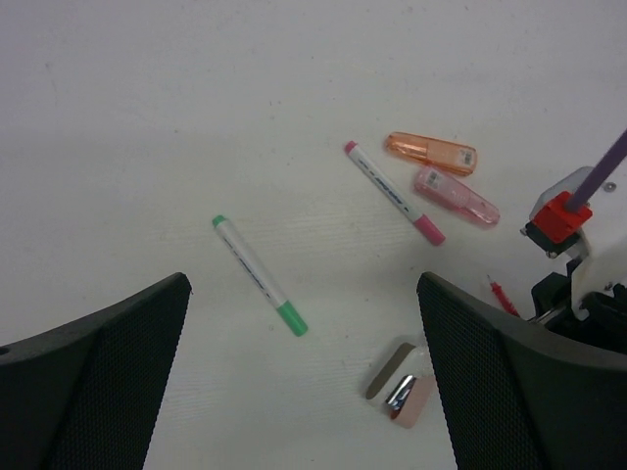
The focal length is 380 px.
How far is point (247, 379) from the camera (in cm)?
31.6
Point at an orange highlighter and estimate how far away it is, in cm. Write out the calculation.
Position in the image: (454, 157)
Edges: (387, 137), (475, 164)
Size in pixels = √((475 - 387)² + (164 - 137)²) = 92 px
Real size ≈ 8.4 cm
Depth = focal length × real size / size in pixels = 380 × 8.4 / 92 = 34.7 cm
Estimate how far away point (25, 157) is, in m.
0.317
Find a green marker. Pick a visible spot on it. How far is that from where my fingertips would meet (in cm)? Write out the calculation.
Where the fingertips would meet: pixel (298, 301), depth ≈ 14.8 cm
Green marker: pixel (222, 225), depth ≈ 32.3 cm
Ahead = object depth - fingertip depth = 32.3 - 14.8 = 17.5 cm
Right of the fingertips ≈ -7.3 cm
Down from the fingertips ≈ -3.5 cm
Distance = √(ahead² + right² + down²) = √(17.5² + (-7.3)² + (-3.5)²) = 19.3 cm
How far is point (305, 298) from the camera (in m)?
0.329
